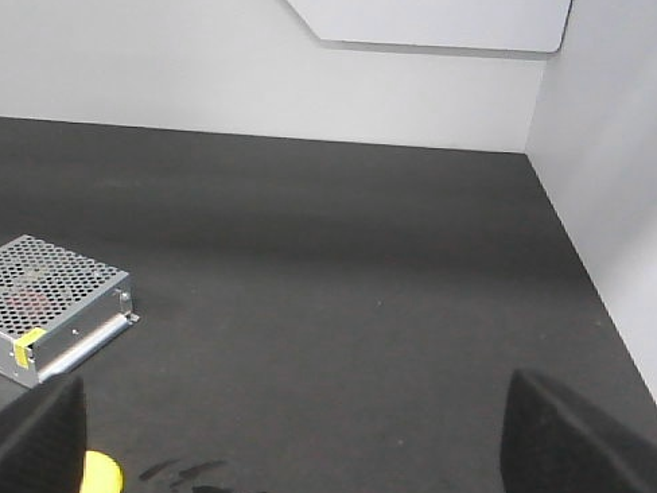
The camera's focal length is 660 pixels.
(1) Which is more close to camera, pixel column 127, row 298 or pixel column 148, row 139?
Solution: Pixel column 127, row 298
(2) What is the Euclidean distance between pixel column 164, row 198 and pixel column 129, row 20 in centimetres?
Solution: 23.7 cm
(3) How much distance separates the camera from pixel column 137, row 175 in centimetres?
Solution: 72.2 cm
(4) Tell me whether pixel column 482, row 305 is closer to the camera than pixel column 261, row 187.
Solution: Yes
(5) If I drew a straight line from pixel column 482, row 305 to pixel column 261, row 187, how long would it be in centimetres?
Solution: 27.9 cm
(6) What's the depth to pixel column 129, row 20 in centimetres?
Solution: 76.7 cm
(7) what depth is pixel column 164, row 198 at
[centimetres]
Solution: 68.0 cm
